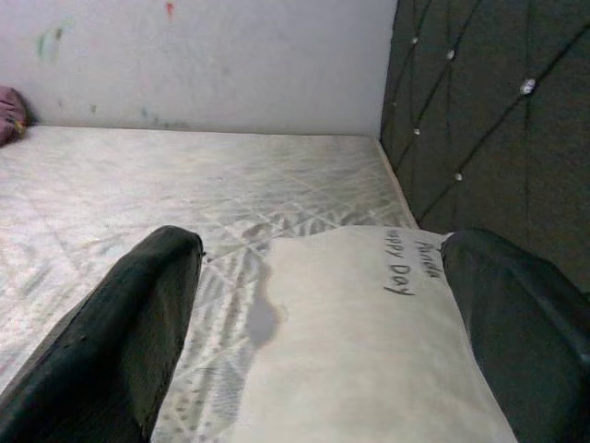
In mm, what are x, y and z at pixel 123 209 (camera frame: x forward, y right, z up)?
(842, -384, 20)

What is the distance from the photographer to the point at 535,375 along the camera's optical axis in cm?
7.0

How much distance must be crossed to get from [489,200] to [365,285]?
229mm

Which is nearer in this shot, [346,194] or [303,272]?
[303,272]

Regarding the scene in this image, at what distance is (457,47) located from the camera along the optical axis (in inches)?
24.68

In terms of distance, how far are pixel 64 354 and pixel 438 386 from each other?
31.4 centimetres

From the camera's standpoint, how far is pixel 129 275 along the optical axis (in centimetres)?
7.1

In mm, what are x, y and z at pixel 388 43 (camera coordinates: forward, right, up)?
(1106, 276, 513)

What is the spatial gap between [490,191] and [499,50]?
18.7cm

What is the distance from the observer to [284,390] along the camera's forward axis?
1.073ft

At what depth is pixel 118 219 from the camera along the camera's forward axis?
805 mm

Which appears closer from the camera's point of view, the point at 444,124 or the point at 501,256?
the point at 501,256

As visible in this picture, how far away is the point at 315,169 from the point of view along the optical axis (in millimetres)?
1019

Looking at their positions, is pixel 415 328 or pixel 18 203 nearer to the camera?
pixel 415 328

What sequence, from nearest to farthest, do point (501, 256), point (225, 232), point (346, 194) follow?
point (501, 256)
point (225, 232)
point (346, 194)

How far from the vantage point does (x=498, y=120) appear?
488 mm

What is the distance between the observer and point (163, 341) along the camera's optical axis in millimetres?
78

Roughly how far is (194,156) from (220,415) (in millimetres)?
789

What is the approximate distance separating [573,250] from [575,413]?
1.160 ft

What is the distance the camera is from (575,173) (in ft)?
1.14

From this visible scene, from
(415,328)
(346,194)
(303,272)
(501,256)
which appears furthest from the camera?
(346,194)

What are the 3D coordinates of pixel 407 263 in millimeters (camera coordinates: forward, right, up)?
(448, 133, -54)

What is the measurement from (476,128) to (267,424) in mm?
480
